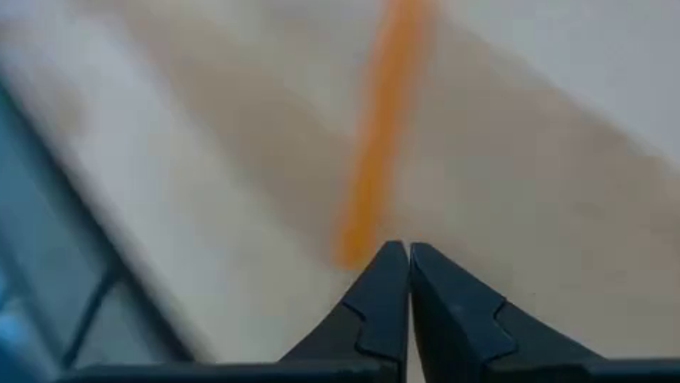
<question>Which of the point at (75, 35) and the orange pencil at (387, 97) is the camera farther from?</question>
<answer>the point at (75, 35)</answer>
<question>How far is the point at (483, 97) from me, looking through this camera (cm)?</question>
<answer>roughly 11.4 cm</answer>
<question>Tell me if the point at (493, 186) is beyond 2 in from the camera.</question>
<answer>yes</answer>
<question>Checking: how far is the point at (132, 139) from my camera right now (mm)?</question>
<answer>roughly 199 mm</answer>
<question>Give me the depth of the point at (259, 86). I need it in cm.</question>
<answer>roughly 15.7 cm</answer>
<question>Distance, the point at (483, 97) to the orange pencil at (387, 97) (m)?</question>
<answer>roughly 0.027 m</answer>
